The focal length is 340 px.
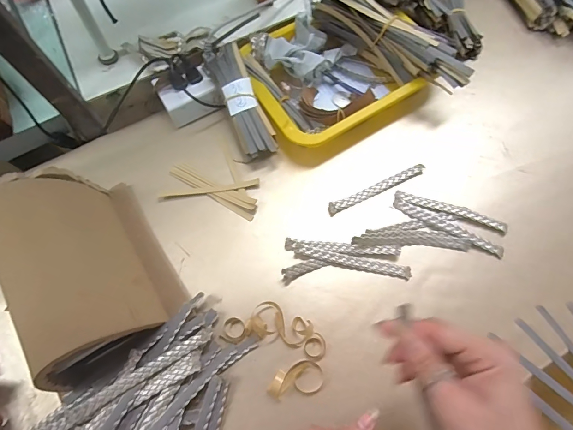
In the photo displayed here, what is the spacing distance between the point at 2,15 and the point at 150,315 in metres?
0.321

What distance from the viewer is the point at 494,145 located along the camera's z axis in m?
0.458

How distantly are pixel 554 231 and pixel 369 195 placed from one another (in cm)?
21.7

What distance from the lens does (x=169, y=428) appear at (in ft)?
1.069

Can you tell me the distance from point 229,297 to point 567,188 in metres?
0.435

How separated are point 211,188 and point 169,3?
12.36 inches

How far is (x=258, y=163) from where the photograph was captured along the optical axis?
46.4 centimetres

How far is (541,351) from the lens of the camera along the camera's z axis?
36.0 centimetres

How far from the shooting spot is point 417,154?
0.454m

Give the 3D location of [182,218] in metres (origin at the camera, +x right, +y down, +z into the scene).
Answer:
(-0.132, 0.004, 0.437)

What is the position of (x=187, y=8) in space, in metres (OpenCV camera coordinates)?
(-0.156, -0.326, 0.539)

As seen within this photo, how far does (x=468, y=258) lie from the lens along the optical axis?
398 millimetres

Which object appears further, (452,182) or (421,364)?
(452,182)

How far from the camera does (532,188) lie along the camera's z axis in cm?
43.1

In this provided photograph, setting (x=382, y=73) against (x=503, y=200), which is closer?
(x=503, y=200)

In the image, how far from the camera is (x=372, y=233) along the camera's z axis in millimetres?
404

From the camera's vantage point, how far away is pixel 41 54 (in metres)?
0.376

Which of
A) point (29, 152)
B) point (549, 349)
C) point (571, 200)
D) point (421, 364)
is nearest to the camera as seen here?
point (421, 364)

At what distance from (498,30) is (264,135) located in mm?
405

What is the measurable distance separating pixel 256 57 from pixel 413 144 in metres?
0.247

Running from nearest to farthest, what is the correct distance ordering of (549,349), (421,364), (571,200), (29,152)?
1. (421,364)
2. (549,349)
3. (571,200)
4. (29,152)

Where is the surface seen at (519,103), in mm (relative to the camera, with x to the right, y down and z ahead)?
(322, -154, 474)

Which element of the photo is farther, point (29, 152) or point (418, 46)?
point (29, 152)
